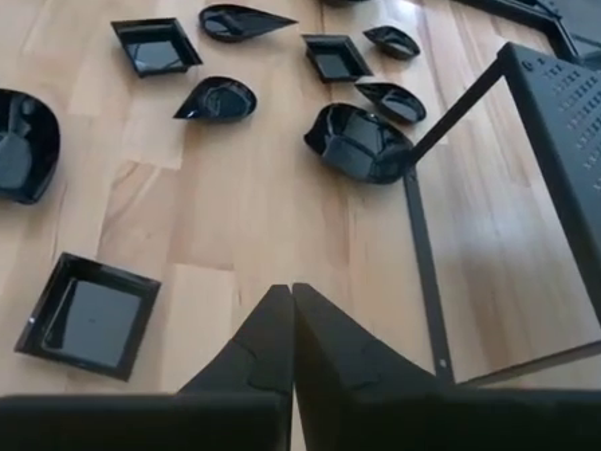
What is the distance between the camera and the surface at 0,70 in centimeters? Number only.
31.0

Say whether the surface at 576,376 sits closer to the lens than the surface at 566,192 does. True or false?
False.

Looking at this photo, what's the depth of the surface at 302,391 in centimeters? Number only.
8.7

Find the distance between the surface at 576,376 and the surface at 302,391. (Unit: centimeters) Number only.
37.9

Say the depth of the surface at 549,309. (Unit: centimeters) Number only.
40.8

